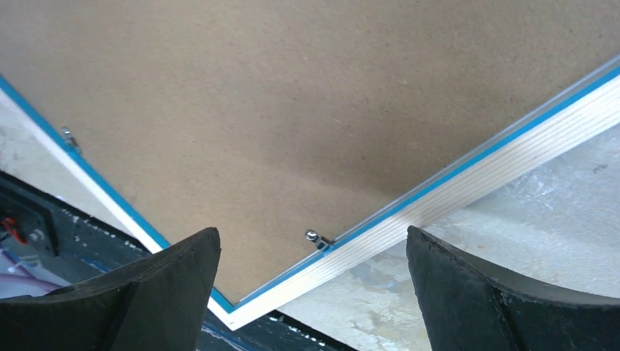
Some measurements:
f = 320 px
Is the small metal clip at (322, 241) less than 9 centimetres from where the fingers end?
yes
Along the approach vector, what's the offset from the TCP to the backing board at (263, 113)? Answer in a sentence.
Along the gripper's pointing direction, the backing board lies ahead of the fingertips by 7.1 centimetres.
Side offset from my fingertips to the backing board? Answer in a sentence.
To line the gripper up with the backing board, it needs to move 2.8 centimetres left.
